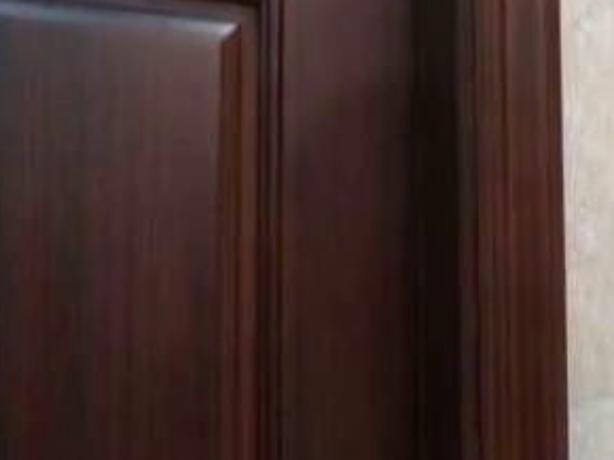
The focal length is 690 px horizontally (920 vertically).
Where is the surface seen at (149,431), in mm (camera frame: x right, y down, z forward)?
(-117, 115, 552)

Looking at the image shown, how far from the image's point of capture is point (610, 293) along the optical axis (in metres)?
0.500

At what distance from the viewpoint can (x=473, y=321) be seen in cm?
47.9

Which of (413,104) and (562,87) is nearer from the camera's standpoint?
(562,87)

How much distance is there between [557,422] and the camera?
0.461 meters

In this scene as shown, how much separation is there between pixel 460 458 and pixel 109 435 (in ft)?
0.861

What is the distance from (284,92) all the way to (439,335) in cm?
19.6

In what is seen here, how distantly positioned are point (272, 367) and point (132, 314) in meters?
0.108

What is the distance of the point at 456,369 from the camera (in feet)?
1.601

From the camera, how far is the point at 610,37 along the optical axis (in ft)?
1.695

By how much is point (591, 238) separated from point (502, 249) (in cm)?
8.5

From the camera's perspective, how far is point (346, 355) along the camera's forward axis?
0.568m

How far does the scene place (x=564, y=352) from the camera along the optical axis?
466 millimetres

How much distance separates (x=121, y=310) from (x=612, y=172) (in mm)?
385

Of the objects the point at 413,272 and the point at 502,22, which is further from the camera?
the point at 413,272

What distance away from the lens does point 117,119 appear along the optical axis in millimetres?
567

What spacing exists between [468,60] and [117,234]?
0.924ft

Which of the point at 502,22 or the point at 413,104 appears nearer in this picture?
the point at 502,22

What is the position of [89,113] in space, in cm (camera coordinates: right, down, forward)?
(-15.8, -6.5, 56.4)

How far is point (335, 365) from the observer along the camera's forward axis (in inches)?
22.31

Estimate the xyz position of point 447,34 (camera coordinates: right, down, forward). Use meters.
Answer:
(0.108, -0.113, 0.526)
